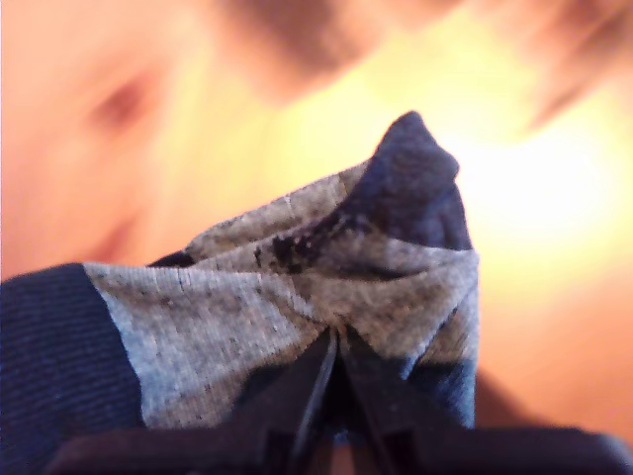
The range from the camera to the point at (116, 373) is 12.8 cm.
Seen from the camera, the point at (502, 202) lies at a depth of 12.6 cm.
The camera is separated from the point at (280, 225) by 13.7 cm.
